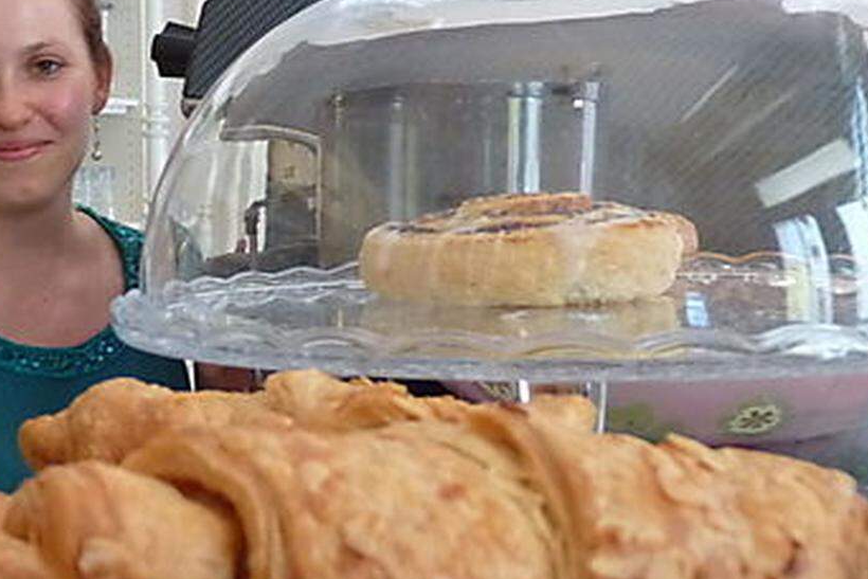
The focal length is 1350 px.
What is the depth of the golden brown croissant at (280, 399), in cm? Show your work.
Edge pixels: (19, 449), (476, 386)
Actual size ~ 15.0 cm
Size in the image = sqrt((476 - 19)**2 + (449 - 386)**2) = 461 px
Depth = focal length * actual size / size in the image = 1350 * 15.0 / 461 = 43.9 cm
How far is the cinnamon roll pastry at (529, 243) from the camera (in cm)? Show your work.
Edge pixels: (359, 250), (697, 250)
Actual size ~ 15.5 cm
Size in the image = 697 - 359 = 338 px
Depth = focal length * actual size / size in the image = 1350 * 15.5 / 338 = 61.9 cm
